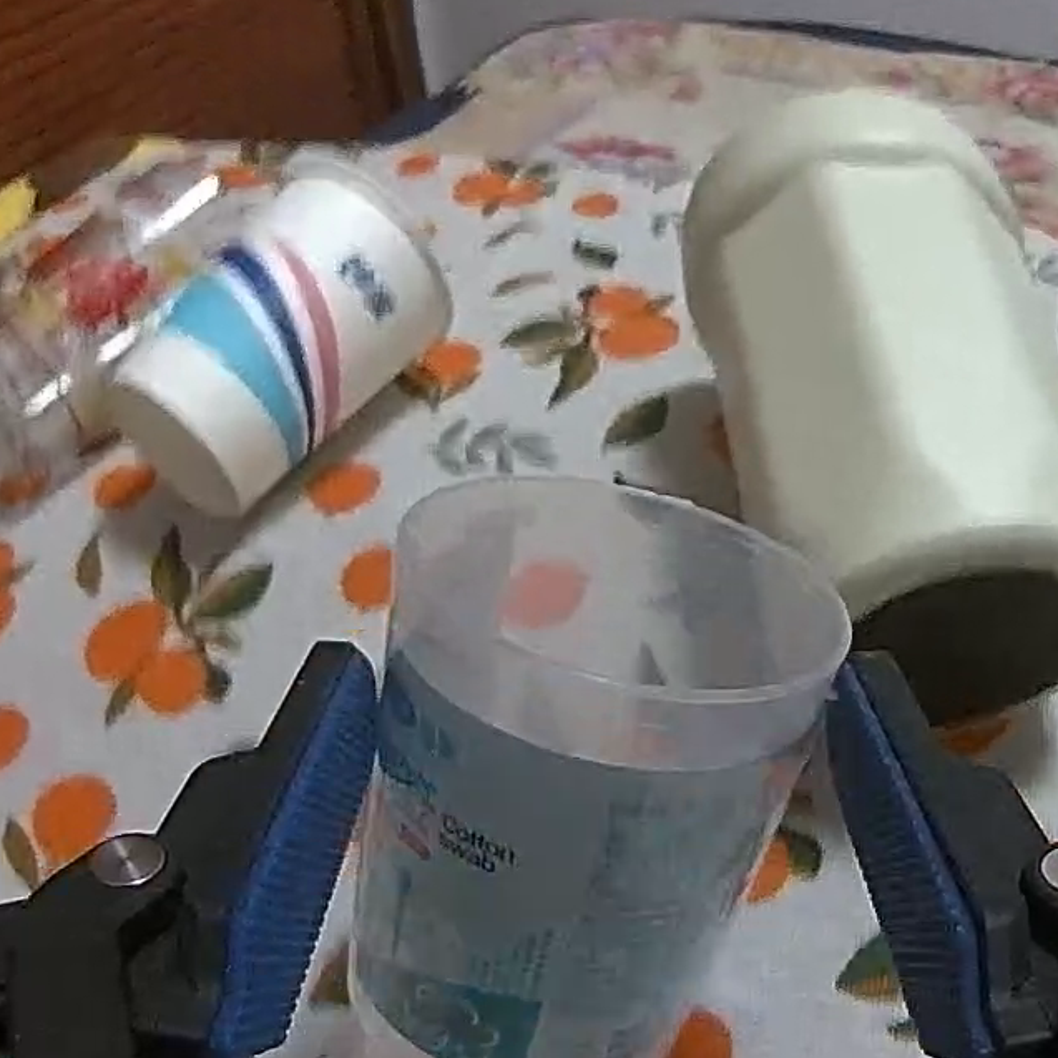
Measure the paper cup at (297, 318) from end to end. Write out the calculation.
Real size ≈ 9.6 cm
Opposite edges: (144, 457), (404, 222)
Size in pixels = √((404 - 144)² + (457 - 222)²) = 350 px
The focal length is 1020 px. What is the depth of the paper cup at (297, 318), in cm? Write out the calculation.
Depth = focal length × real size / size in pixels = 1020 × 9.6 / 350 = 28.0 cm
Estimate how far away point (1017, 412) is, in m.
0.170
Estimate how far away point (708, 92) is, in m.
1.175
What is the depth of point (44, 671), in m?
0.226
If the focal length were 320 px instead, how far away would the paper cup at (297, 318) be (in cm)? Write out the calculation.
Depth = focal length × real size / size in pixels = 320 × 9.6 / 350 = 8.8 cm
